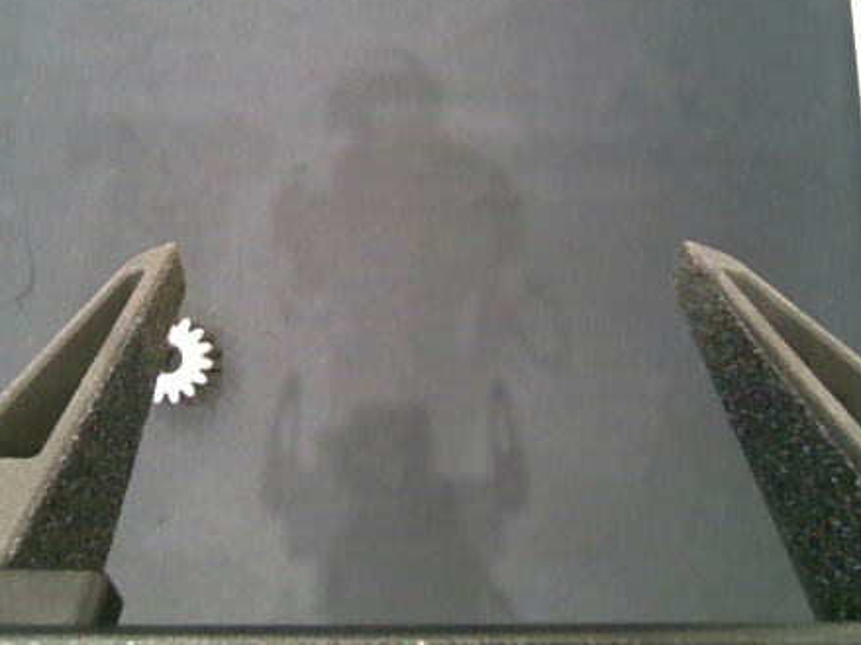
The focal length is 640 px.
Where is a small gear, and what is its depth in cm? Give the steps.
Position in the image: (193, 363)
Edges: (180, 401), (201, 328)
Span in pixels = sqrt((201 - 180)^2 + (401 - 328)^2) = 76 px
Actual span ≈ 3.7 cm
Distance = focal length * actual span / span in pixels = 640 * 3.7 / 76 = 31.2 cm
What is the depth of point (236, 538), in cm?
31.9
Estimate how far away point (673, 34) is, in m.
0.37
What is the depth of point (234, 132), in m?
0.35
